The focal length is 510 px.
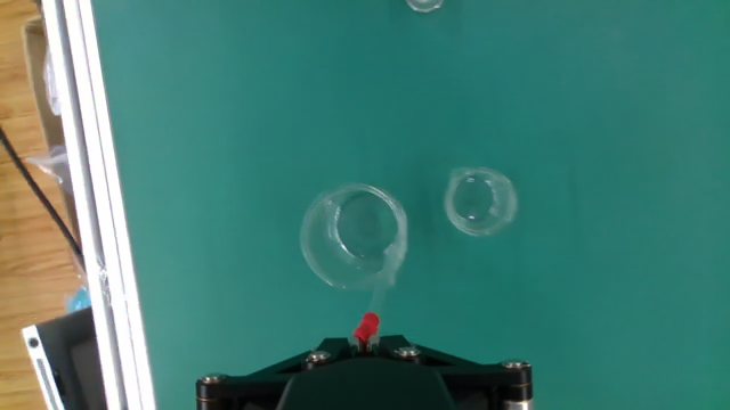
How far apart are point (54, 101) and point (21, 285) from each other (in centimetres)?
83.3

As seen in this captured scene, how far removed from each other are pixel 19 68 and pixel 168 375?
1.312 metres

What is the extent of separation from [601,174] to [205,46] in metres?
0.417

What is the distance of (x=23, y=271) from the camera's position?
4.845 feet

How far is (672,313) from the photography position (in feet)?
1.633

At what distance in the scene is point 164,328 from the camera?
563mm

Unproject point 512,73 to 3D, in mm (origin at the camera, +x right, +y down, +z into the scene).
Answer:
(139, -134, 500)

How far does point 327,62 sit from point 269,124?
0.087 metres

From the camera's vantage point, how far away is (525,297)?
1.686 ft

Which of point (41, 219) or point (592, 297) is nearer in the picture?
point (592, 297)

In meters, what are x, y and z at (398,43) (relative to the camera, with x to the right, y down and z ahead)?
(0.029, -0.167, 0.511)

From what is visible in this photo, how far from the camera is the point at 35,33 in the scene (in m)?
1.023

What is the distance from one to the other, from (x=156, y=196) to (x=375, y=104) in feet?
0.833

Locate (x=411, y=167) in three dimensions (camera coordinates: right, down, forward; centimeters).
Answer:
(4.2, -4.5, 51.8)

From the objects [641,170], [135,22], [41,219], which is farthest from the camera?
[41,219]

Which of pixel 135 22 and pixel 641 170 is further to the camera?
pixel 135 22

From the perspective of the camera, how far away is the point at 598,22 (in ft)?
1.596

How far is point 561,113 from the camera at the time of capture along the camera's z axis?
1.630 feet

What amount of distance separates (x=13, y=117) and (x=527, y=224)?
154.0 centimetres

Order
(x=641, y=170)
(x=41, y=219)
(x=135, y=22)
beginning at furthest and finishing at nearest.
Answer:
(x=41, y=219) > (x=135, y=22) > (x=641, y=170)

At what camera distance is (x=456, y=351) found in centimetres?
52.6

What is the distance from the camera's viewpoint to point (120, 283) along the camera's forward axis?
1.846 feet

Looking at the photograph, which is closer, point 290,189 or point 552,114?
point 552,114
